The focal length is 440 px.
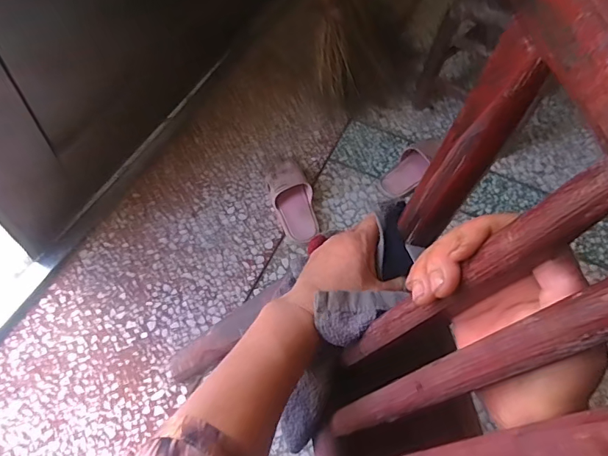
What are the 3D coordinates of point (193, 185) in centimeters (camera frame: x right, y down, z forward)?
(-24.2, -9.4, 97.2)

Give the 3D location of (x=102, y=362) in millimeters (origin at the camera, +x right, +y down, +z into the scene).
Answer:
(-344, 229, 768)

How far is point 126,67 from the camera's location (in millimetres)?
1001

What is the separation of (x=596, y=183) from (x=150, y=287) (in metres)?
0.795

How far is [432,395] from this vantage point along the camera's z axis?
0.260 meters

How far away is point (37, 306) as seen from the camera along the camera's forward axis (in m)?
0.816

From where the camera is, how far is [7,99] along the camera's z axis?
2.176 feet

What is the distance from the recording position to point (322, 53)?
103.0cm

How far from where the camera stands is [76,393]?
0.743 metres

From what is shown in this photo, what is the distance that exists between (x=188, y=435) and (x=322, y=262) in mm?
170

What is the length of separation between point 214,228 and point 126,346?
0.276 meters

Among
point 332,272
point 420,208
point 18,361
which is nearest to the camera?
point 420,208

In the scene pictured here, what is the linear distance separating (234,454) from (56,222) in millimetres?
733

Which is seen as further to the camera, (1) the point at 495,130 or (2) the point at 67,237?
(2) the point at 67,237

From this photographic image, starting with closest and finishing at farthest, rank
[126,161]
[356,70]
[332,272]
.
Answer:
[332,272] < [126,161] < [356,70]

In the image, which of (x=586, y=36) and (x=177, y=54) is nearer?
(x=586, y=36)

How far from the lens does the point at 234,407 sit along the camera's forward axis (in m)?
0.288

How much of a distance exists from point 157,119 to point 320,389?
879 mm

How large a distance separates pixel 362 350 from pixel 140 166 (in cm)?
79.5

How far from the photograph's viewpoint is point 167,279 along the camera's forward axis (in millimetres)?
852

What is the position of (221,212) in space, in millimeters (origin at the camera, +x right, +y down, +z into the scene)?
(-174, -33, 940)

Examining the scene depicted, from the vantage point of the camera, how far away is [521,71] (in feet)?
0.703
